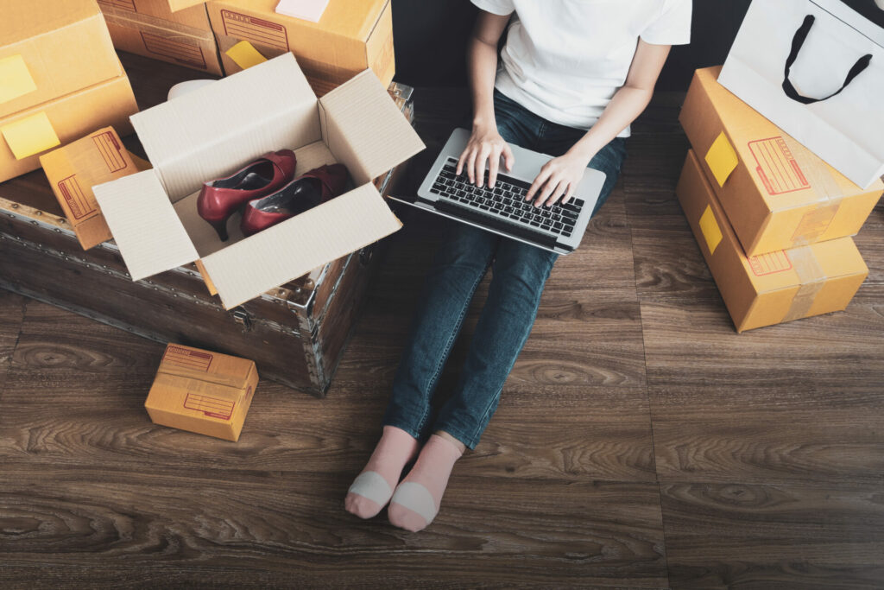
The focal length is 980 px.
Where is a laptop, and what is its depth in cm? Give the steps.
Location: (507, 199)
Edge pixels: (390, 197), (588, 218)
Size in pixels = √((588 − 390)² + (218 − 197)²) = 199 px
Physical size ≈ 37.9 cm
Distance = focal length × physical size / size in pixels = 980 × 37.9 / 199 = 186.6 cm
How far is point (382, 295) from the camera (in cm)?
212.6
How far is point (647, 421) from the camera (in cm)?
197.6
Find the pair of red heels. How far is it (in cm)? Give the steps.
Location: (267, 192)
Edge pixels: (196, 210), (346, 173)
Size in pixels = √((346 − 196)² + (210 − 173)²) = 154 px
Physical size ≈ 27.9 cm
Distance = focal length × physical size / size in pixels = 980 × 27.9 / 154 = 177.5 cm
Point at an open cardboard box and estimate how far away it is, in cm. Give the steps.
Location: (236, 143)
Edge pixels: (110, 225), (409, 124)
Size in pixels = √((409 − 110)² + (225 − 124)²) = 316 px
Physical size ≈ 55.6 cm
Distance = focal length × physical size / size in pixels = 980 × 55.6 / 316 = 172.4 cm
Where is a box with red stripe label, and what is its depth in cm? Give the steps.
Location: (768, 270)
Edge pixels: (678, 198), (842, 307)
Size in pixels = √((842 − 678)² + (307 − 198)²) = 197 px
Physical size ≈ 40.6 cm
Distance = focal length × physical size / size in pixels = 980 × 40.6 / 197 = 202.0 cm
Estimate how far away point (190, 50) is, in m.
1.949
